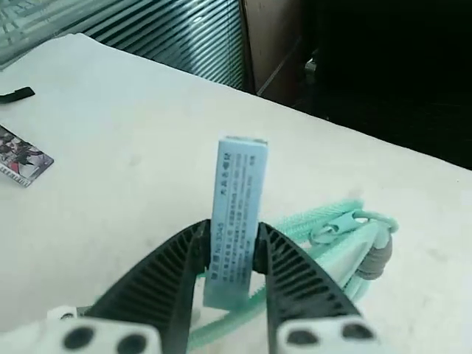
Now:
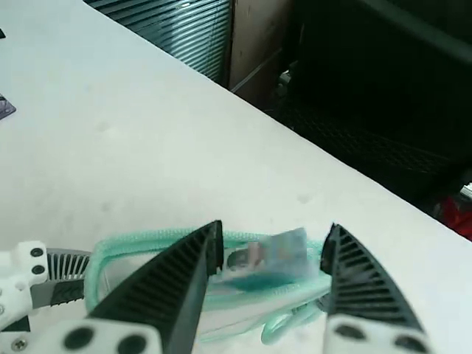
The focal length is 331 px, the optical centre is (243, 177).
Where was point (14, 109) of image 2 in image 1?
[52, 160]
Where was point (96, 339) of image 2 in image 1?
on the gripper
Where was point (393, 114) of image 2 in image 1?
[437, 77]
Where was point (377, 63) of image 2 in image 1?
[406, 27]
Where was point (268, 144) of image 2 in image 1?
[302, 141]
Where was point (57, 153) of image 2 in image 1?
[96, 195]
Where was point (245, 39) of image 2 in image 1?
[263, 37]
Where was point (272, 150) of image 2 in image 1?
[308, 146]
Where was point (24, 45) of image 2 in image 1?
[50, 98]
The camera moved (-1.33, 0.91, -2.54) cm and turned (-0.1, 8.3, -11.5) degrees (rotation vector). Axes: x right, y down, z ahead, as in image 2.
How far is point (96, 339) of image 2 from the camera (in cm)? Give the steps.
Same point in image 1: it moves with the camera, so can't triangulate
Depth by eye ≈ 7.1 cm
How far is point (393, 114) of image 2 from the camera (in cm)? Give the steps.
Same point in image 1: (437, 77)
Lens distortion: small
With the camera's turn undone = (437, 77) rotated by (0.1, -8.3, 11.5) degrees = (392, 117)
Disparity in y = 117 - 114 = 3 px, too small to triangulate
Depth by eye ≈ 61.5 cm
